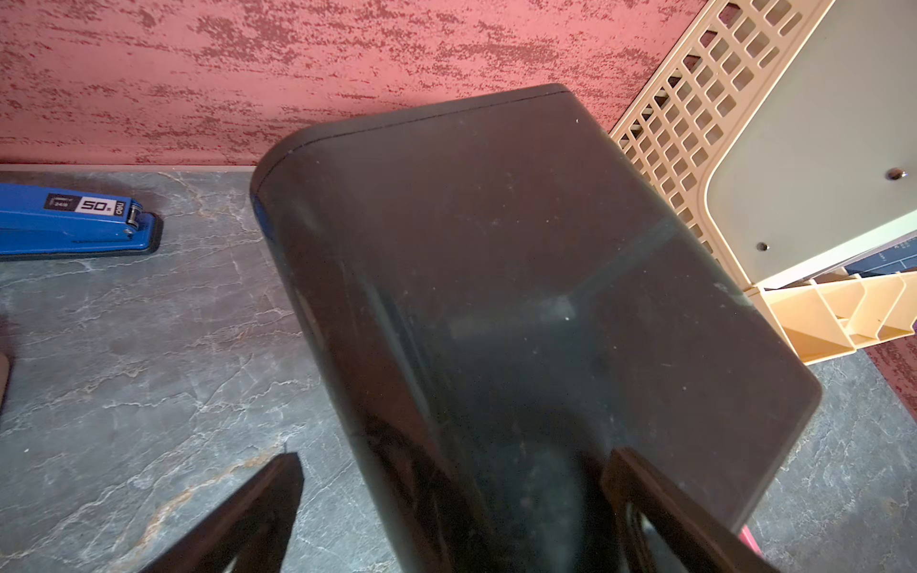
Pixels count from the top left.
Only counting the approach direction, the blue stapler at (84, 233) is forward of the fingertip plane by 17.1 cm.
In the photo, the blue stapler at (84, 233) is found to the left of the gripper.
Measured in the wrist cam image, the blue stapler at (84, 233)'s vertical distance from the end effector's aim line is 1.0 cm up.
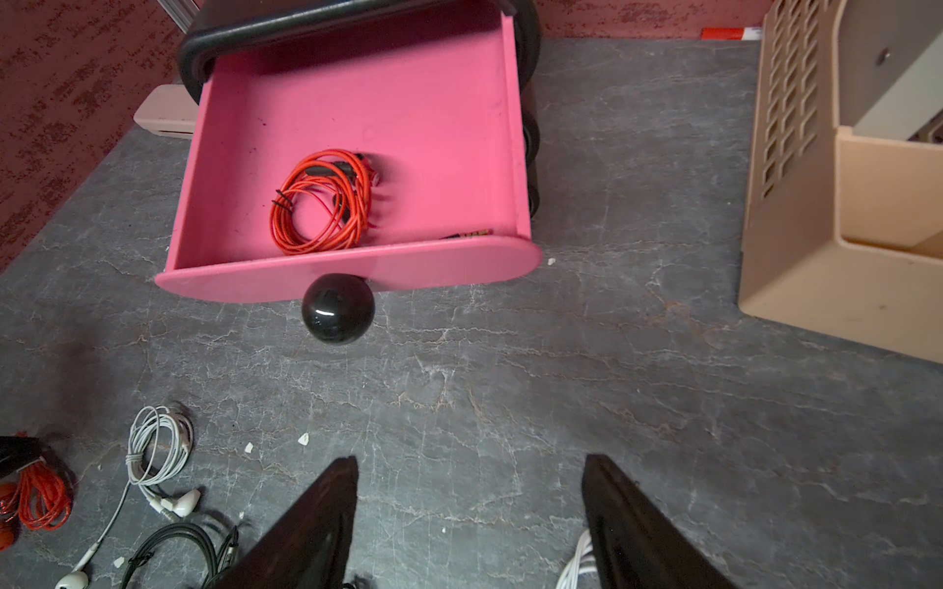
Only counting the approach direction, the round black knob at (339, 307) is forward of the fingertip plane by 5.6 cm.
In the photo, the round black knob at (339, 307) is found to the left of the gripper.
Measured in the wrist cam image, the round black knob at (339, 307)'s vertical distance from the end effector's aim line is 2.0 cm up.
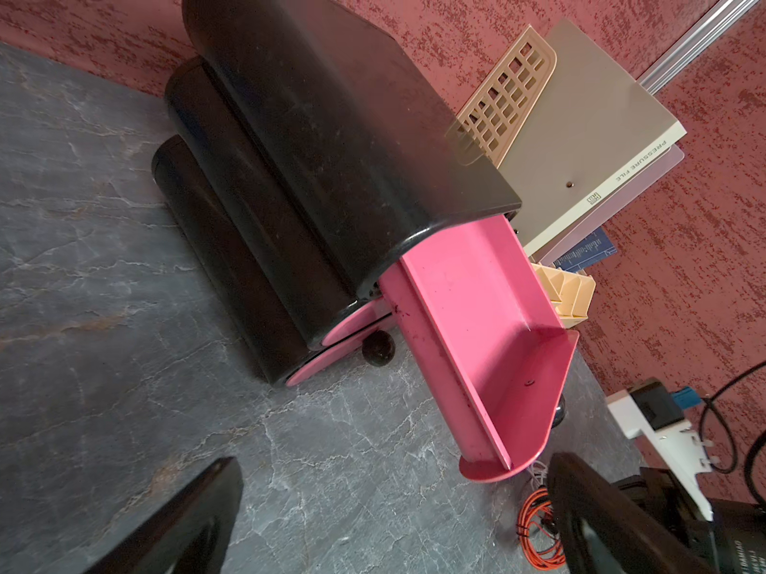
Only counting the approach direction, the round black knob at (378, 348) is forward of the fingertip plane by 17.2 cm.
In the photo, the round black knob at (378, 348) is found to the left of the gripper.
